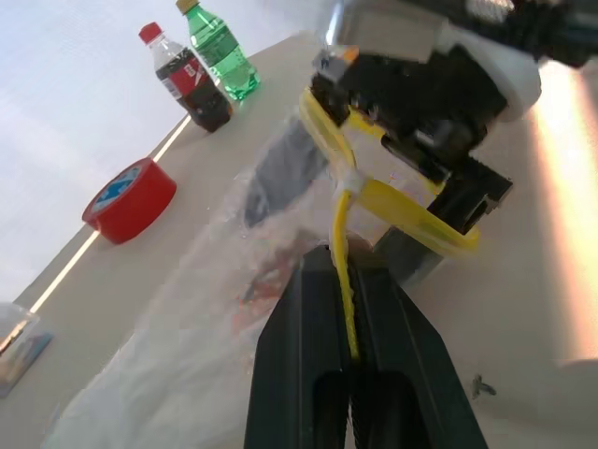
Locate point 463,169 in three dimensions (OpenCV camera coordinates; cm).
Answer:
(5.9, -2.1, 13.2)

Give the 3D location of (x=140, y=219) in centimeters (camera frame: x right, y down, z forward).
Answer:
(-19.9, -1.0, 45.9)

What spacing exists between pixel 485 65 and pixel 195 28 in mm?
534

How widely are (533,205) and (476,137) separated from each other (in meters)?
0.072

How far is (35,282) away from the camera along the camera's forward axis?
555mm

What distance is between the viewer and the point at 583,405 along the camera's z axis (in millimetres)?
117

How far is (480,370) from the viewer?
140 millimetres

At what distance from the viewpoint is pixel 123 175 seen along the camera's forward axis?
1.682 ft

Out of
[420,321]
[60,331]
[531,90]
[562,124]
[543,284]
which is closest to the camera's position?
[420,321]

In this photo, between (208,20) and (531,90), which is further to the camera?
(208,20)

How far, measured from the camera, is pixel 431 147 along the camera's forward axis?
0.131 metres

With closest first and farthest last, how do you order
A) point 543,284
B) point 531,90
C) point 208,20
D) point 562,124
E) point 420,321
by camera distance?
point 420,321 < point 531,90 < point 543,284 < point 562,124 < point 208,20

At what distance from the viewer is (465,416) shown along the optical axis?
0.055 meters

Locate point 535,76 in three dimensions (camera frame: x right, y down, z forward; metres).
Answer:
(0.074, -0.048, 0.115)

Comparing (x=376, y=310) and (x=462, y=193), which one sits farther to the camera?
(x=462, y=193)

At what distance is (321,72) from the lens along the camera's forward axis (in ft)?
0.454

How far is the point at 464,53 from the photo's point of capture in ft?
0.358

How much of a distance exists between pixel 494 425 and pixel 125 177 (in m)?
0.500

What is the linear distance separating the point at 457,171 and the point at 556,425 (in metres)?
0.089

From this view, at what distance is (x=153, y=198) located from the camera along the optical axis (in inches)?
18.37

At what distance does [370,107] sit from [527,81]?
4.9cm

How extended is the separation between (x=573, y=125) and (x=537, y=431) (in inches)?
6.20

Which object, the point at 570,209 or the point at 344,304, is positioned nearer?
the point at 344,304
